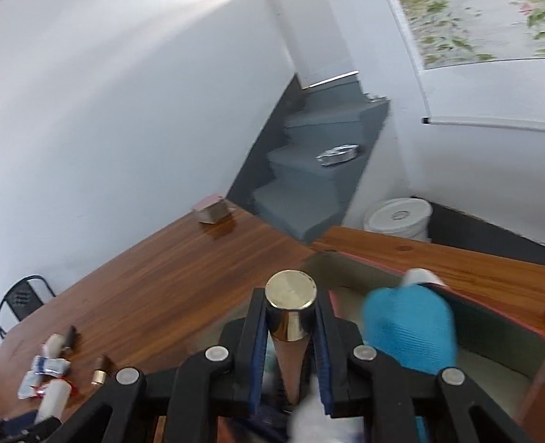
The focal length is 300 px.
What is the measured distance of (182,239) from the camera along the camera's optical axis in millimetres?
713

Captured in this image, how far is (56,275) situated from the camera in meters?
1.727

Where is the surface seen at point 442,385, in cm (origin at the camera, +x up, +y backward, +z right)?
(-4.2, -5.8, 4.3)

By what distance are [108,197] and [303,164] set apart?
4.274 ft

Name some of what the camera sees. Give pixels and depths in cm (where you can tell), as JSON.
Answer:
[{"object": "blue cloth", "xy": [409, 335]}, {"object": "gold cap", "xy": [290, 302], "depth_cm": 10.5}]

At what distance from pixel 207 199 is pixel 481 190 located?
3.348 feet

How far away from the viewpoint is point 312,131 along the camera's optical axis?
1.731 metres

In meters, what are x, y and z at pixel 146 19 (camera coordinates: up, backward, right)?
(1.362, -1.523, -0.878)

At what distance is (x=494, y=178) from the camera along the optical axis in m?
0.866

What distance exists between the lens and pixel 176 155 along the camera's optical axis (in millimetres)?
1879

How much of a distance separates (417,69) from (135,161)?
5.616ft

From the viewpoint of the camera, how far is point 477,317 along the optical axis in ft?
0.523

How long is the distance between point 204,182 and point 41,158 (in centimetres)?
121.5

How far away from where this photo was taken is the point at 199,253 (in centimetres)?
59.3

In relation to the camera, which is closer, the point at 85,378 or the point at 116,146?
the point at 85,378

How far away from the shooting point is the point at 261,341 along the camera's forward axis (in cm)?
8.9

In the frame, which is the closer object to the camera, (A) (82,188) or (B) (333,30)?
(B) (333,30)

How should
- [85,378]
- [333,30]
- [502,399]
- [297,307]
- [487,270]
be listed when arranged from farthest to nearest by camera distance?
[333,30] > [487,270] > [85,378] > [502,399] > [297,307]
